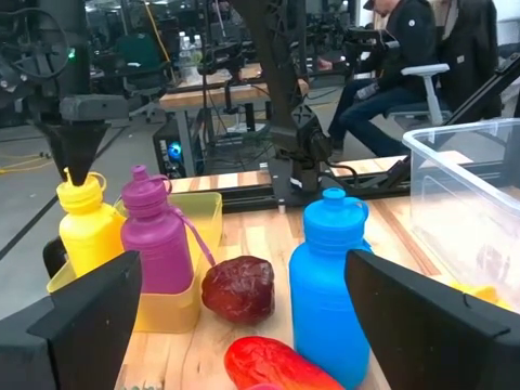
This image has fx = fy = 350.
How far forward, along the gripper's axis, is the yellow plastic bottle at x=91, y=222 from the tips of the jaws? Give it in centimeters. 27.1 centimeters
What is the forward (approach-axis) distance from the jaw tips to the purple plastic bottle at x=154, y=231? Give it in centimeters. 24.1 centimeters
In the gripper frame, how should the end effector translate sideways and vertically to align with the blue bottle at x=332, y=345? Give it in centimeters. Right 8.5 centimeters, down 16.1 centimeters
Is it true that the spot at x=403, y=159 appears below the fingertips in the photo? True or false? False
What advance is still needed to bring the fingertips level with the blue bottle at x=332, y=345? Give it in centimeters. 13.8 centimeters
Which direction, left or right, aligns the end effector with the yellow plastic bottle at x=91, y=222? Left
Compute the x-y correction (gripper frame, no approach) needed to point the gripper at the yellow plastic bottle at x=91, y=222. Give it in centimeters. Left 15.6 centimeters, down 10.8 centimeters
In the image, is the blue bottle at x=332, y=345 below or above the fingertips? Below
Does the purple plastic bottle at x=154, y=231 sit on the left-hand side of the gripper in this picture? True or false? True
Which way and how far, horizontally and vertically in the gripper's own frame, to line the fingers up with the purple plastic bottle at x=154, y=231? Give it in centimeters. Left 7.8 centimeters, down 10.4 centimeters
